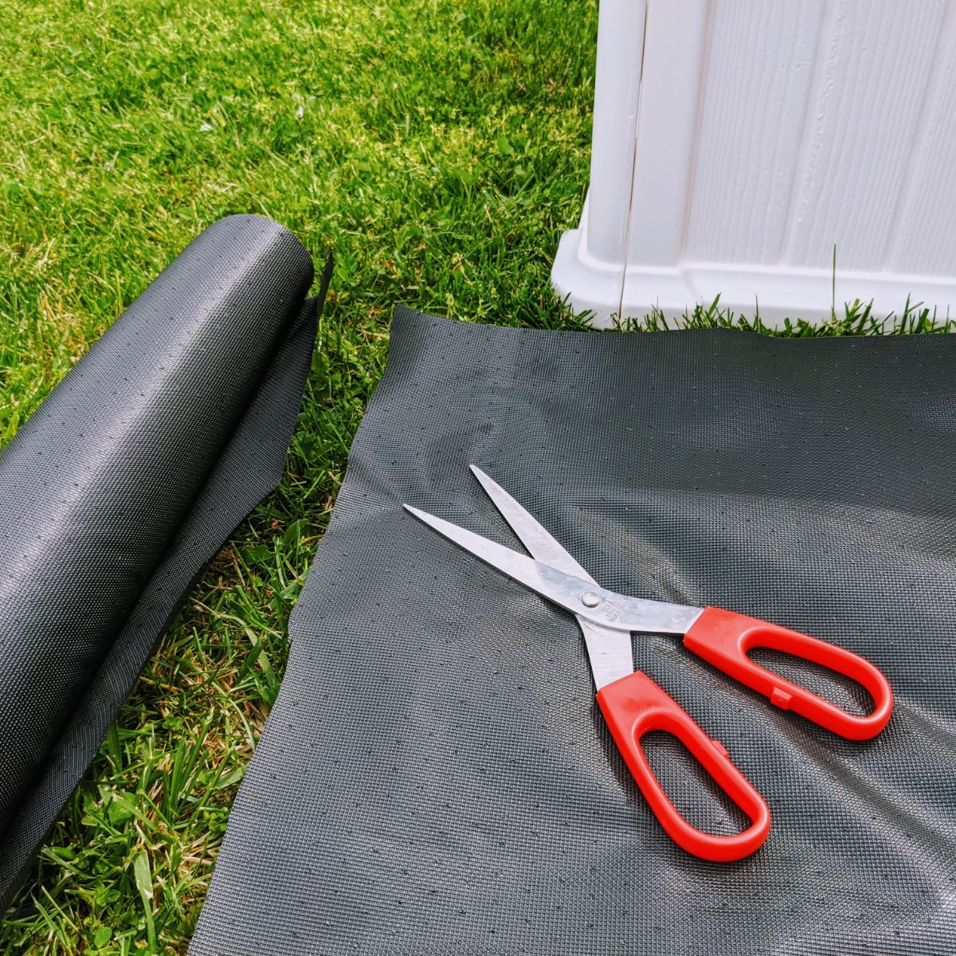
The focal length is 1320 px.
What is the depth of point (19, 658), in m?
0.53
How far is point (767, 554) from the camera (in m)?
0.58
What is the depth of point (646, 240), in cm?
72.7
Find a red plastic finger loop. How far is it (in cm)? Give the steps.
Location: (783, 693)
Endpoints: (693, 624), (888, 716)
Size in the image = sqrt((888 - 693)**2 + (716 - 624)**2) = 216 px
True size ~ 8.5 cm
Distance from the camera = focal length * true size / size in the image = 1320 * 8.5 / 216 = 51.9 cm
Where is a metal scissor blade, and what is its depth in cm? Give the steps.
Location: (568, 585)
Endpoints: (407, 507), (685, 631)
Size in the image = sqrt((685 - 407)**2 + (631 - 507)**2) = 304 px
True size ~ 12.9 cm
Distance from the camera = focal length * true size / size in the image = 1320 * 12.9 / 304 = 56.0 cm
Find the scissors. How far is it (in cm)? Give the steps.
Location: (653, 702)
Endpoints: (408, 507), (871, 736)
Size in the image = sqrt((871 - 408)**2 + (736 - 507)**2) = 517 px
True size ~ 20.6 cm
Distance from the camera = focal length * true size / size in the image = 1320 * 20.6 / 517 = 52.6 cm
